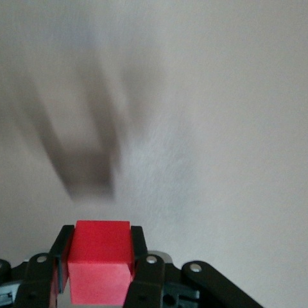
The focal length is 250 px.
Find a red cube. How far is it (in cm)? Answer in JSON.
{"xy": [99, 260], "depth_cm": 12.3}
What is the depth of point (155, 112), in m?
0.175
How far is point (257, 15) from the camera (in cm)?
14.9
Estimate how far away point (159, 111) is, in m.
0.175
